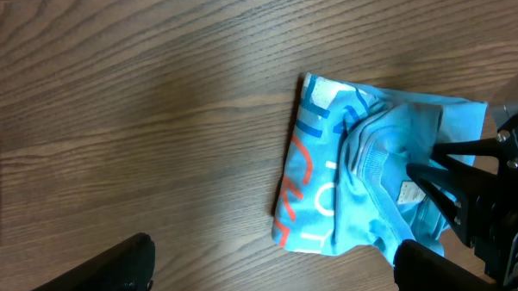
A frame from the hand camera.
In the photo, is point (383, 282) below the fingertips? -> Yep
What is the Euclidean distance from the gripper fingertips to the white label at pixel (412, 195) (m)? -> 0.265
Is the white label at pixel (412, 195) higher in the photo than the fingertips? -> Yep
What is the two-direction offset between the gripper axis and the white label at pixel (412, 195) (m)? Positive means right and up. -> (0.152, -0.111)
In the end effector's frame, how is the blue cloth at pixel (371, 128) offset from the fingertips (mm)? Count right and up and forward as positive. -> (94, -30, 188)
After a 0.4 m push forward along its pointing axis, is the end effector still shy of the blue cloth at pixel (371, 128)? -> Nope
